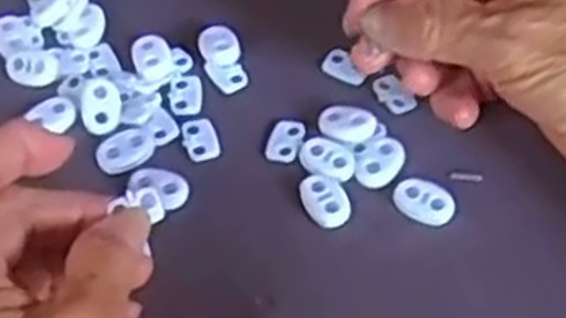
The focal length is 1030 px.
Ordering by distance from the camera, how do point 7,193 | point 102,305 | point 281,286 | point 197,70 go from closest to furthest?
point 102,305
point 7,193
point 281,286
point 197,70

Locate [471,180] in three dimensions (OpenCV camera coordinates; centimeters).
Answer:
(7.0, 0.8, 38.6)

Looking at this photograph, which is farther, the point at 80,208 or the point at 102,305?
the point at 80,208

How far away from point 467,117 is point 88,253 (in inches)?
5.96

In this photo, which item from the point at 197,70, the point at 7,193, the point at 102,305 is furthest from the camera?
the point at 197,70

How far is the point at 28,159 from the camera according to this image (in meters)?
0.331

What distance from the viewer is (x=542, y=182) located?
38.2cm

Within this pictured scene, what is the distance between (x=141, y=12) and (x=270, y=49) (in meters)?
0.058

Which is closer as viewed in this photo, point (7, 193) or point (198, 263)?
point (7, 193)

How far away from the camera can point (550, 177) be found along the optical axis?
38.3cm

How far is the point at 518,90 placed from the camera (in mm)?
340

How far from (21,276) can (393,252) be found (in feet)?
0.428

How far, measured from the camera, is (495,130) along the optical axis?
15.49 inches

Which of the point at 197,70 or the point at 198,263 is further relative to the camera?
the point at 197,70

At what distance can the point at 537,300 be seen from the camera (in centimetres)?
35.9

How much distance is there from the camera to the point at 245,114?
40.6 centimetres

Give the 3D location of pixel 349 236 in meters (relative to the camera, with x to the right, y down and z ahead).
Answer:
(0.024, 0.028, 0.373)

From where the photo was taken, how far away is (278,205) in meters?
0.381

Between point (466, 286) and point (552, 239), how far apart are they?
3.6cm

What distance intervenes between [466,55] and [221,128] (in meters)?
0.104

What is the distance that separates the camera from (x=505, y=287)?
14.33 inches

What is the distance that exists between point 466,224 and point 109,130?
14.0 centimetres

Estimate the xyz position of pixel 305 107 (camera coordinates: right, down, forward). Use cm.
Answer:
(0.9, -2.0, 40.7)
